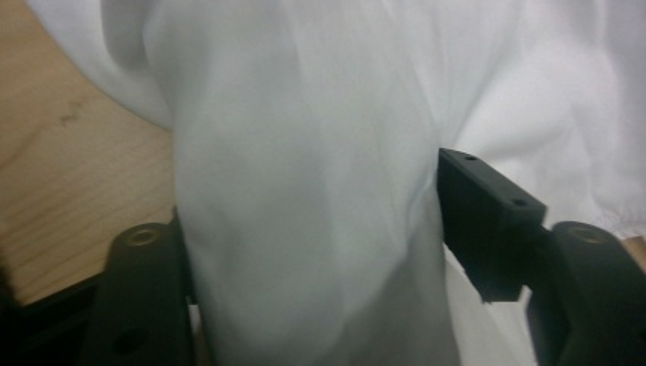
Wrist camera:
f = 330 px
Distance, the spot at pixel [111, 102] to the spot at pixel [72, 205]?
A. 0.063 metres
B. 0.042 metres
B.
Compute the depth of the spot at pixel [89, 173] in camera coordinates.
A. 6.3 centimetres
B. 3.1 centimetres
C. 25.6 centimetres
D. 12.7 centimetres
D.
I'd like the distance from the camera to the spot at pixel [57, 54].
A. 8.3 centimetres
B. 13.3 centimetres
B.
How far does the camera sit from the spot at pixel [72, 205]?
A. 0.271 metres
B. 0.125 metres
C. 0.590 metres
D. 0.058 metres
B.
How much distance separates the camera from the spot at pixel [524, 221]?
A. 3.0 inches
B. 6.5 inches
A.
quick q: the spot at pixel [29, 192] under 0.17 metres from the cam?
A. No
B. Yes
B.
